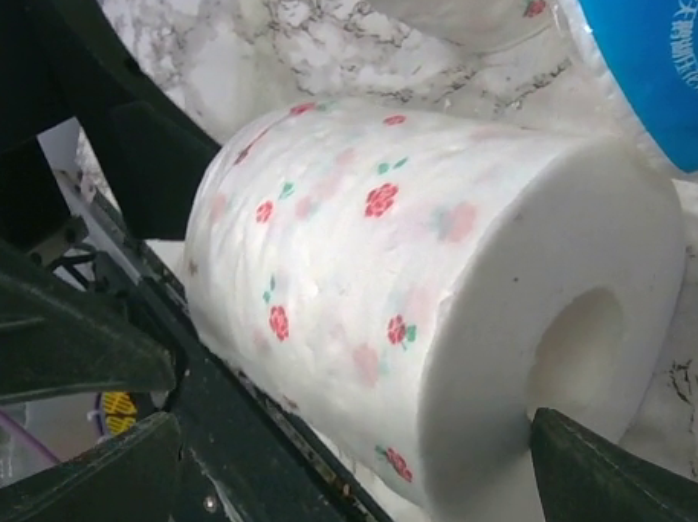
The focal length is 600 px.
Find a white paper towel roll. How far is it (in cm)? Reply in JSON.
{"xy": [385, 263], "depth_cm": 12.4}
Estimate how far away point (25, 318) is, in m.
0.155
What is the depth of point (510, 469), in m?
0.145
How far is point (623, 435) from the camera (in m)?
0.193
